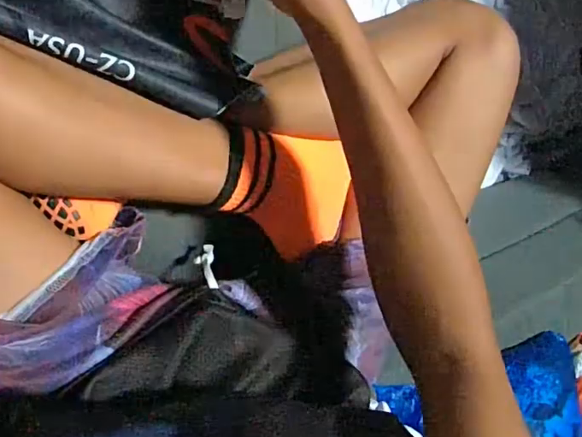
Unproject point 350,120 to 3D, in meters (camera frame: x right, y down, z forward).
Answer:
(0.038, -0.059, 0.321)

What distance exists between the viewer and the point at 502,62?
46.1 centimetres

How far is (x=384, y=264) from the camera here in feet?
1.088

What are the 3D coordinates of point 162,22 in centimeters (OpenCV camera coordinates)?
(-9.2, -14.6, 36.4)

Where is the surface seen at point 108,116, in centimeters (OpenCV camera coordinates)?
(-12.5, -7.0, 34.3)

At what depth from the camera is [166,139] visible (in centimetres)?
37.0

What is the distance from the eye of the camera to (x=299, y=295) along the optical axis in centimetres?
46.0

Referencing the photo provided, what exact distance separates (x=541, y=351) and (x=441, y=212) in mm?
482

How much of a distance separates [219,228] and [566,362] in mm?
556

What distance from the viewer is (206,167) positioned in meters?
0.386

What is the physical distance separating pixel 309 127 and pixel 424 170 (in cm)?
14.1

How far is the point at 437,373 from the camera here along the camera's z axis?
31.9 centimetres

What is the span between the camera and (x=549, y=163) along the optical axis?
111.8 cm

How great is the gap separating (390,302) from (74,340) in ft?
0.732

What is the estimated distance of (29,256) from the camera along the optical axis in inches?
13.50

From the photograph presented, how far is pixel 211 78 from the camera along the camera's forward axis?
0.386 meters
